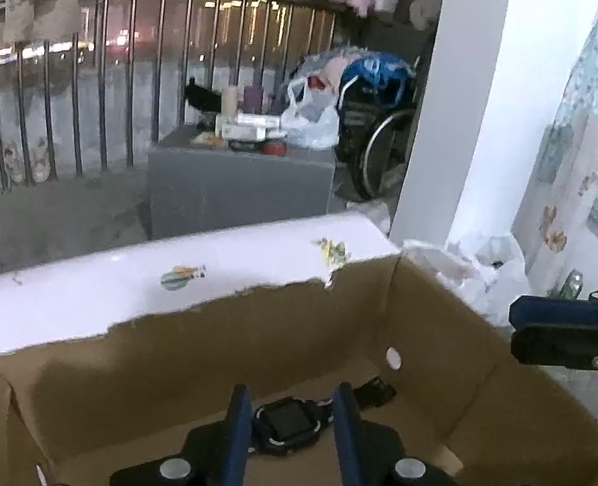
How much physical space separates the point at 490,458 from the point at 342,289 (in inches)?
6.64

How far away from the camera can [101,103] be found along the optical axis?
71.85 inches

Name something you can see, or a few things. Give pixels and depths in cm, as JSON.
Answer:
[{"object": "open cardboard box", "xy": [226, 311], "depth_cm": 23.4}, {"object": "grey cabinet", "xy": [239, 193], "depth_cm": 114.8}, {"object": "black smartwatch", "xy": [291, 427], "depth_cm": 25.9}]

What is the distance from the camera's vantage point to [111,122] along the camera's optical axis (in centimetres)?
190.6

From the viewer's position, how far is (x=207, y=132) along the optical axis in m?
1.278

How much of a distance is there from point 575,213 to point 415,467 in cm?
154.7

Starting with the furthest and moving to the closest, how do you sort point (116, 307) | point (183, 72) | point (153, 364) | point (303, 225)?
point (183, 72) → point (303, 225) → point (116, 307) → point (153, 364)

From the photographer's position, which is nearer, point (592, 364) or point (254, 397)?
point (592, 364)

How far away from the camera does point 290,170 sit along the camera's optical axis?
1099 mm

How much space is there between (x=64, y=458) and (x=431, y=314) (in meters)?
0.291

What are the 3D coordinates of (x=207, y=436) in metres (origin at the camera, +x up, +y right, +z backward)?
(-0.048, -0.023, -0.088)

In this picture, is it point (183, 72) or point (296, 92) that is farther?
point (183, 72)

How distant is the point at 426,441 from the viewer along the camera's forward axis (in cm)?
27.1

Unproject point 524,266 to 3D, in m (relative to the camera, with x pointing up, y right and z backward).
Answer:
(-0.060, 0.836, -1.294)

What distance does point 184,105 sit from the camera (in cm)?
207.7

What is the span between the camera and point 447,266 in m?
1.247

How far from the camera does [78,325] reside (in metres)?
0.337

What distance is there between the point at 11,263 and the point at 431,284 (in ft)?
4.858
